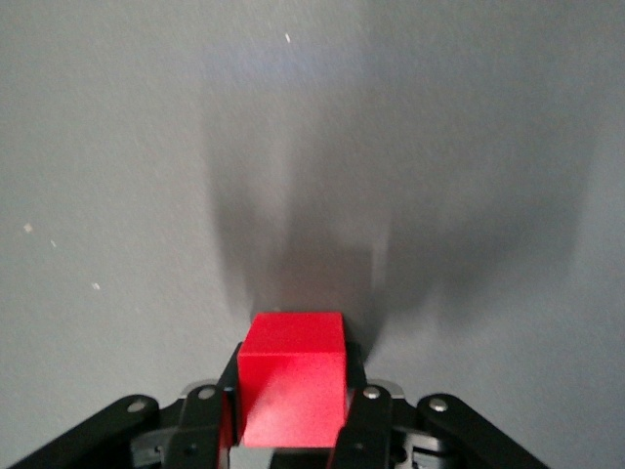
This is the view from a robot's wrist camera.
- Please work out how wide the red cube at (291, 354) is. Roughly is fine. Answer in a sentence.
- The physical width of the red cube at (291, 354) comes out to 36 mm.
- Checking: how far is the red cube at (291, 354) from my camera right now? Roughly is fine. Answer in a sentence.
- The estimated depth of the red cube at (291, 354) from the camera is 127 mm.
